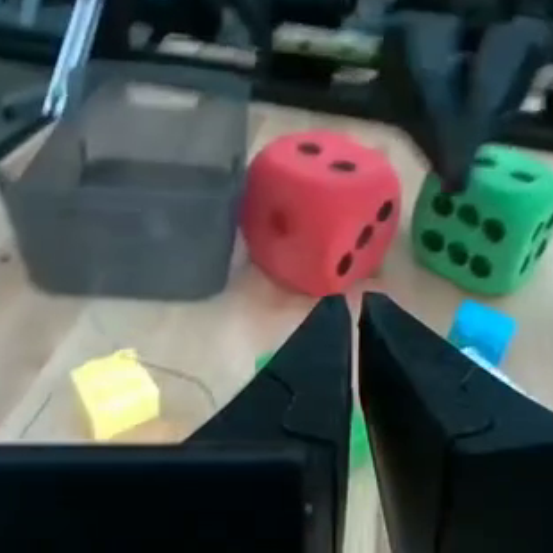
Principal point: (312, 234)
- Please provide the camera-relative position of the green die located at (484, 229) as an (x, y, z) triple in cm, using the convention x forward, y right, z up.
= 37.4, 11.3, -0.2
